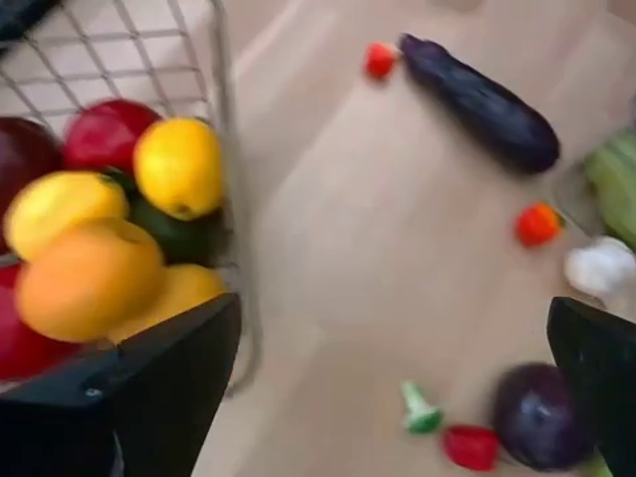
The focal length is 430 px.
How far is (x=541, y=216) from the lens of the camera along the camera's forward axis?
1.009ft

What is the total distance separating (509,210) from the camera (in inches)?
13.33

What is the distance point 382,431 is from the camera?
0.969 feet

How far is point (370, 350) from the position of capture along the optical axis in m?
0.309

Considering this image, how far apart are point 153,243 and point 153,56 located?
20.1 centimetres

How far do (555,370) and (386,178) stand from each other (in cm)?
26.5

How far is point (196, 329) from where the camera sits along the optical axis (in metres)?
0.084

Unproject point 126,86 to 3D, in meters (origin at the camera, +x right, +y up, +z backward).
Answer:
(-0.152, 0.121, -0.350)

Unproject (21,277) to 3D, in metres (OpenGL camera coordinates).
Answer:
(-0.144, -0.019, -0.216)

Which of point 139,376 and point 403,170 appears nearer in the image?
point 139,376

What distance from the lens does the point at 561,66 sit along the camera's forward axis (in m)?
0.374

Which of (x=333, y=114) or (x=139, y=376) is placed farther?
(x=333, y=114)

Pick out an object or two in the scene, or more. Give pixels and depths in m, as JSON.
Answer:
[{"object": "dark eggplant", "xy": [478, 98], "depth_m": 0.323}]

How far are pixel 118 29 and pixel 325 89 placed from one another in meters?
0.177

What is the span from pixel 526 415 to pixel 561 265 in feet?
0.426

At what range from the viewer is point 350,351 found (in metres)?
0.308

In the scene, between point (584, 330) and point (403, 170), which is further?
point (403, 170)

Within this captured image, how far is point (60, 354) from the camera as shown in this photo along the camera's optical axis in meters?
0.260
